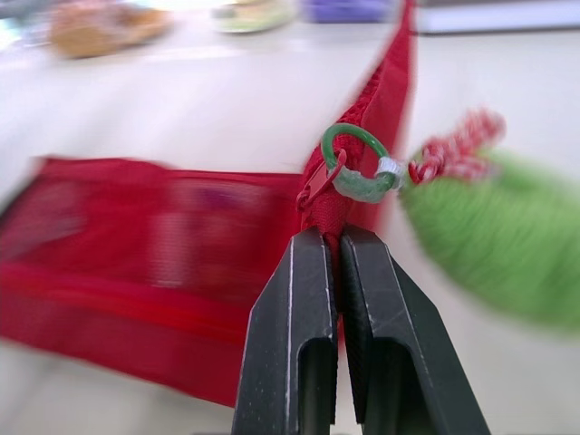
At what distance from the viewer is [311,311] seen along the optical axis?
0.06 meters

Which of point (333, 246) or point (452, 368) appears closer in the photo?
point (452, 368)

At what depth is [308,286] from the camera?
66 millimetres

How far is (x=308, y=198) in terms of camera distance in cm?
9.3

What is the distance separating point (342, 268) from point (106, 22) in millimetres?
676

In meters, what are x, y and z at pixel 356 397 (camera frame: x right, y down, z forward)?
(0.012, 0.034, 0.066)

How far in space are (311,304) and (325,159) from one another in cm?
4.2

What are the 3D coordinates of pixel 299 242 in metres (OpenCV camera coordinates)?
(0.002, 0.005, 0.077)

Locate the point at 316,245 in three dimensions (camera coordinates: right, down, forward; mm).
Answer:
(5, 6, 76)

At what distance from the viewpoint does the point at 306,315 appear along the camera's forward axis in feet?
0.20

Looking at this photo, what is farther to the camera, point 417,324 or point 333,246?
point 333,246

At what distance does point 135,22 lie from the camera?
0.57 m

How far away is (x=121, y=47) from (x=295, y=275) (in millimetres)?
653

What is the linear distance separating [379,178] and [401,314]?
0.136ft

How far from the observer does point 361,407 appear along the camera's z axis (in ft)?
0.21

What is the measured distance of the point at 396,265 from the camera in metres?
0.07

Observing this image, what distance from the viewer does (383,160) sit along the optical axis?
96 mm

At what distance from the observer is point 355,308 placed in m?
0.07

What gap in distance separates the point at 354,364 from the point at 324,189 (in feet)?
0.14
